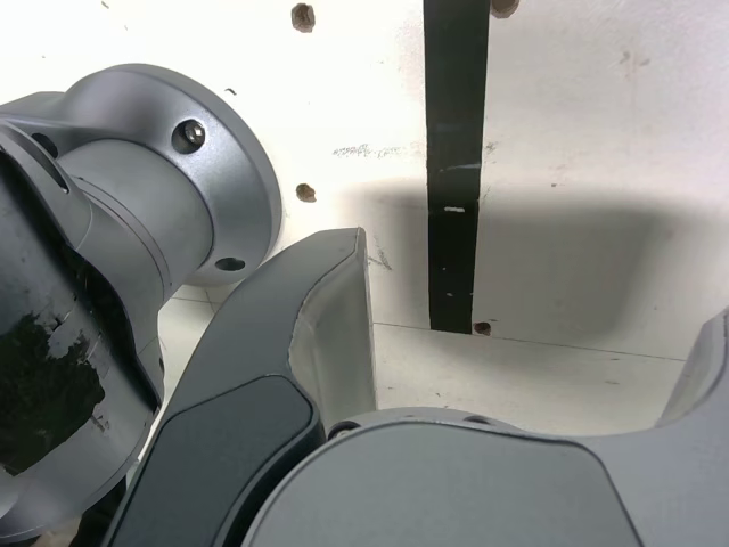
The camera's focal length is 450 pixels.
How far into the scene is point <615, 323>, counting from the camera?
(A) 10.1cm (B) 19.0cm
(B)
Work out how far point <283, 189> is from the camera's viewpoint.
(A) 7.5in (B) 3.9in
(A)
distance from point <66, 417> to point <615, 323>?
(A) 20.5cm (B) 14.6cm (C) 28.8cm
(A)
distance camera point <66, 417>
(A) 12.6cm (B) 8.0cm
(A)
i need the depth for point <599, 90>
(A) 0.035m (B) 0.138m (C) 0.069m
(B)
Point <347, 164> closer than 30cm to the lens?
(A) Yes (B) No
(A)
